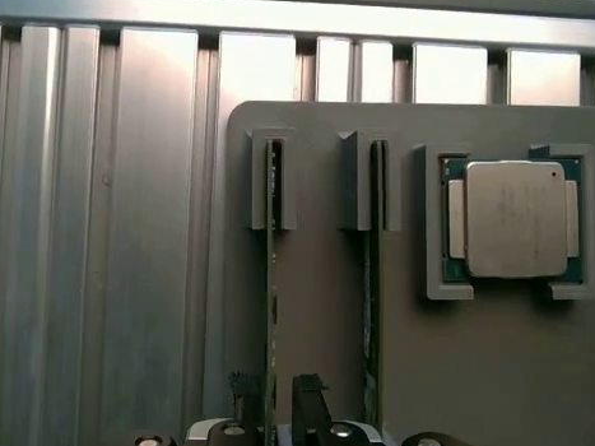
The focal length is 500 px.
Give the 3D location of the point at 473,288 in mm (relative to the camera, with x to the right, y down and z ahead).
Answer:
(68, 25, 202)

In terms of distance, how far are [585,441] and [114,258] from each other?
19.9 cm

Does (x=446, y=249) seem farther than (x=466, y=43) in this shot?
No

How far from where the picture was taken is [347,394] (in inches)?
7.75

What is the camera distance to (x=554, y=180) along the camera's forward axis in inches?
7.53

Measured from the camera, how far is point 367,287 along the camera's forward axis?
0.622ft

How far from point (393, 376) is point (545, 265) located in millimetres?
70

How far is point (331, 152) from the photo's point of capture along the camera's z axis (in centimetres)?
19.7

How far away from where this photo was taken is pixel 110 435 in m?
0.19

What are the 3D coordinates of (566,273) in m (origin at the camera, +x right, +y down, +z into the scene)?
(0.100, 0.018, 0.196)

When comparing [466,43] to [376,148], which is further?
[466,43]

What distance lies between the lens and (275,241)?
193mm

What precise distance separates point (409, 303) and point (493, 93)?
0.10 metres

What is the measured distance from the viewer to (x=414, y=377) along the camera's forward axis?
0.20 meters

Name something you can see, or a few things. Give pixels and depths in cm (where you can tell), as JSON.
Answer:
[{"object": "grey holder", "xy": [484, 370], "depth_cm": 20.3}, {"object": "processor chip", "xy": [511, 219], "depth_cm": 18.9}, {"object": "ram", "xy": [270, 292]}]

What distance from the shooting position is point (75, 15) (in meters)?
0.19

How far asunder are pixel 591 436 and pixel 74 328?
0.21 metres

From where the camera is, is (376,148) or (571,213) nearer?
(376,148)
